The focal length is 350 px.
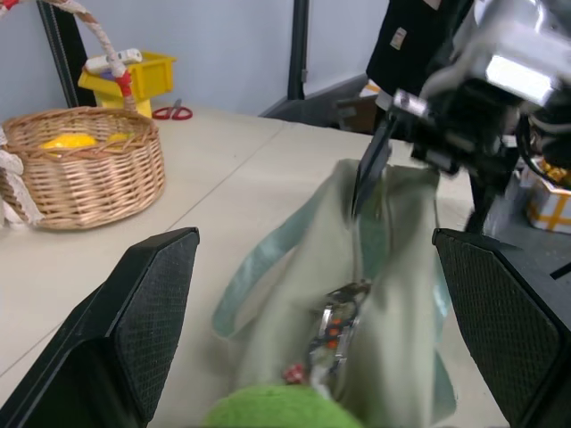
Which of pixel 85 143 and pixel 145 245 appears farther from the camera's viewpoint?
pixel 85 143

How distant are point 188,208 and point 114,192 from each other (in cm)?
9.6

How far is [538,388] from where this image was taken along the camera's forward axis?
0.204ft

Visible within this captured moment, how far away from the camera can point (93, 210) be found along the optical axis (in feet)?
1.398

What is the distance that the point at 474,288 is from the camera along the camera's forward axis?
0.082m

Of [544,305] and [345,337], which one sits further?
[345,337]

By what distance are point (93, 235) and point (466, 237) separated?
44.3 centimetres

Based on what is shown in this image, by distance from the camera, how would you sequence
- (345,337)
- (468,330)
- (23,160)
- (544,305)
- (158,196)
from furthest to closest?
(158,196), (23,160), (345,337), (468,330), (544,305)

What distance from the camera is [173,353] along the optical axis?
0.268ft

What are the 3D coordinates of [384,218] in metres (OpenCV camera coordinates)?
(0.061, 0.001, 0.217)

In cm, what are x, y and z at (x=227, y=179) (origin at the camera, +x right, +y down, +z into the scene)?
(-9.3, -5.9, 56.5)

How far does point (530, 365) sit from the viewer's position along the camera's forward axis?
6.3 cm

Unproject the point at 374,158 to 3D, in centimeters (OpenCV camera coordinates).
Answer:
(5.6, -3.7, 22.4)

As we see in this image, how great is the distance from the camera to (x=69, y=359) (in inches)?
2.13

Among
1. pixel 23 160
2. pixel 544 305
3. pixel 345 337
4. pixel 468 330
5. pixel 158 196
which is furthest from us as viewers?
pixel 158 196

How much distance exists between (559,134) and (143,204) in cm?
44.3

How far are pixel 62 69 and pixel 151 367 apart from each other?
1.015 m

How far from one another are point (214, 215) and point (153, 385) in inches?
16.24

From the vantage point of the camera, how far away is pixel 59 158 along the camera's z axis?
1.280 feet

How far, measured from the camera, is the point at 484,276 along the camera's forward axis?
78 mm

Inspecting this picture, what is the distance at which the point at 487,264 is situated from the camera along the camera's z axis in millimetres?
76

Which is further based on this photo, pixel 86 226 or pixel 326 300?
pixel 86 226

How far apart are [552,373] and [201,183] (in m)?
0.529
